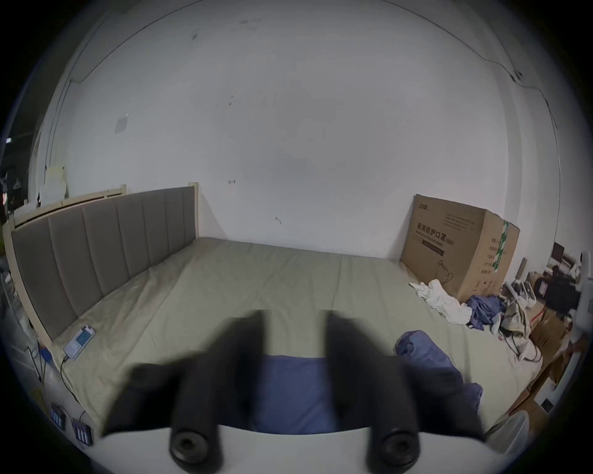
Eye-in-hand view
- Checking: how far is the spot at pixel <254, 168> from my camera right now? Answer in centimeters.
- The camera sees the spot at pixel <254, 168> at a depth of 103.7 centimeters.
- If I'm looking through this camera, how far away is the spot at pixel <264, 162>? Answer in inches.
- In camera coordinates, the spot at pixel <264, 162> has a depth of 40.2 inches.
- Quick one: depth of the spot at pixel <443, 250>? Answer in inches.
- The range from the camera to the spot at pixel <443, 250> is 28.5 inches.
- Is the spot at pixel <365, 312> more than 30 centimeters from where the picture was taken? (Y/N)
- Y.
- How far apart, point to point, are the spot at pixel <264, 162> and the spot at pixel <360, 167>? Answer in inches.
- The spot at pixel <264, 162> and the spot at pixel <360, 167> sit about 23.9 inches from each other.
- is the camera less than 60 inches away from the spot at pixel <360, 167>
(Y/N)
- Y.
